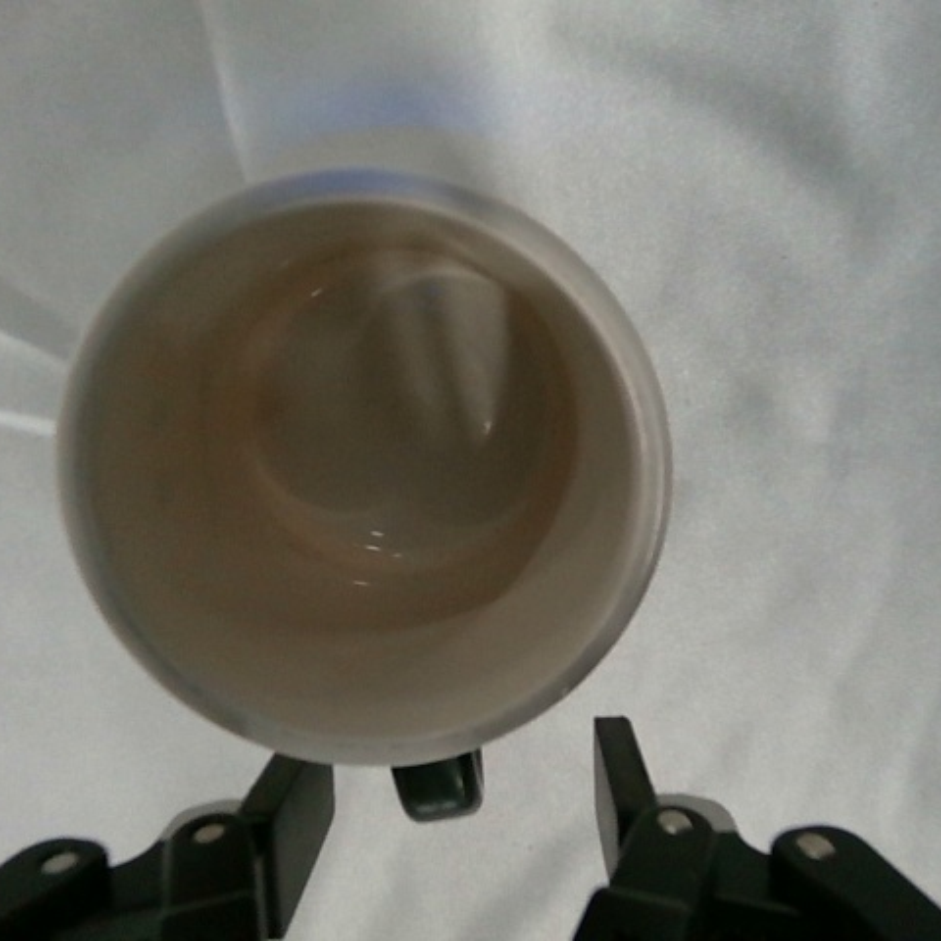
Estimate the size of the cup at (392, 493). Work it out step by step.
Physical size ≈ 10.0 cm
Edge pixels: (151, 252), (578, 679)
Size in pixels = √((578 - 151)² + (679 - 252)²) = 604 px
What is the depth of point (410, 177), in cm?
18.2
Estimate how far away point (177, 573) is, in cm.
13.3
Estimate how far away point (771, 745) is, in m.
0.236
